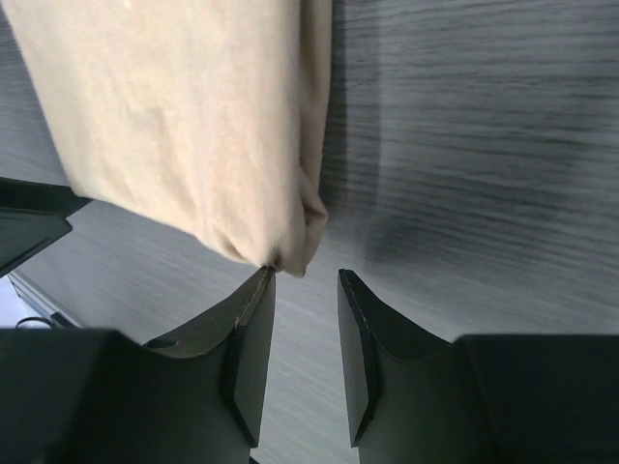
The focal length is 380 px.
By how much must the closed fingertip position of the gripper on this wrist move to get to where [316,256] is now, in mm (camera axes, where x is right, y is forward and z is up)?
(5, 20, 7)

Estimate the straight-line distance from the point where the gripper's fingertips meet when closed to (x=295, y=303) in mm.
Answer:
48

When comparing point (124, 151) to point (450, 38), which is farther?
point (124, 151)

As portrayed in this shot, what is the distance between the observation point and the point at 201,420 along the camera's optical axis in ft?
0.199

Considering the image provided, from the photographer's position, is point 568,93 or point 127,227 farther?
point 127,227

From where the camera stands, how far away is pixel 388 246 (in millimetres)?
144

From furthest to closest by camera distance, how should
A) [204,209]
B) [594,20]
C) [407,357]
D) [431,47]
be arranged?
1. [204,209]
2. [431,47]
3. [594,20]
4. [407,357]

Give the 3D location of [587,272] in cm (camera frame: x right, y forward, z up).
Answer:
(7.8, 10.5, -1.1)

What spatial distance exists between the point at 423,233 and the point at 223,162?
83 mm

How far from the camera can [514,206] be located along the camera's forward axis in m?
0.110

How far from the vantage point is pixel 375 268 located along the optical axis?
0.498 feet

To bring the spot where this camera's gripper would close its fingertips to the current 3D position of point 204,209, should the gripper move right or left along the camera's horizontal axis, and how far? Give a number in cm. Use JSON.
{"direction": "left", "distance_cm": 4.6}

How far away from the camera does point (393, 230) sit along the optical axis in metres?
0.139

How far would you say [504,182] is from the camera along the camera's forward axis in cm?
10.9

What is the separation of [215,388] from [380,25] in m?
0.106

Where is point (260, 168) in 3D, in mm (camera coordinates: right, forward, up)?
(-19, 142, 24)

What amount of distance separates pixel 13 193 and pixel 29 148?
87 mm

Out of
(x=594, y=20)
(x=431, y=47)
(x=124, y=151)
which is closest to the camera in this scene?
(x=594, y=20)

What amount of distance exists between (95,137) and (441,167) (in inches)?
7.75

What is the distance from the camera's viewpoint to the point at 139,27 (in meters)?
0.164

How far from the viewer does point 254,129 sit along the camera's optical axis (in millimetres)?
138

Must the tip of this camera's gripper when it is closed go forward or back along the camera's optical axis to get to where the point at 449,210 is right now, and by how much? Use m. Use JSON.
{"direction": "back", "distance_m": 0.027}

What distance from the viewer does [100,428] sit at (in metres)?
0.034

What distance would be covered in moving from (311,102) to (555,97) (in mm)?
72

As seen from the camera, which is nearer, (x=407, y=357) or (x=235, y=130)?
(x=407, y=357)

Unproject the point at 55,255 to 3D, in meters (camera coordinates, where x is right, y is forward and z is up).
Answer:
(-0.298, 0.438, -0.028)

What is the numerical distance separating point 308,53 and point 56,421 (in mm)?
121
